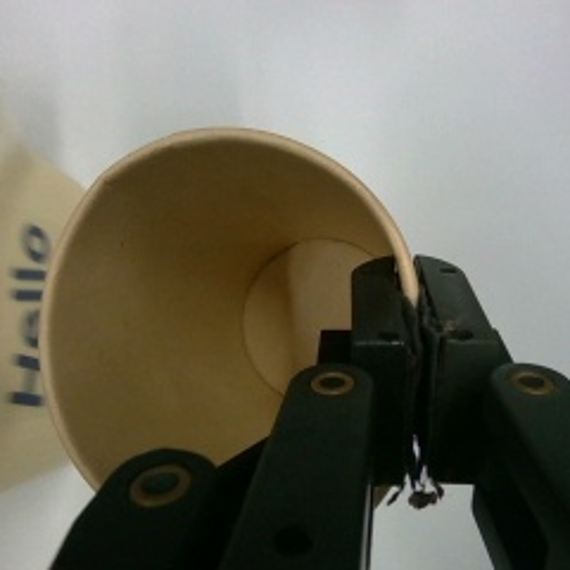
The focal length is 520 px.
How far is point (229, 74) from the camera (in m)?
0.254
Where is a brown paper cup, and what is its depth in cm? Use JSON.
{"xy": [222, 231], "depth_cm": 15.4}
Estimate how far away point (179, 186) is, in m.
0.111
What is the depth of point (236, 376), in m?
0.178
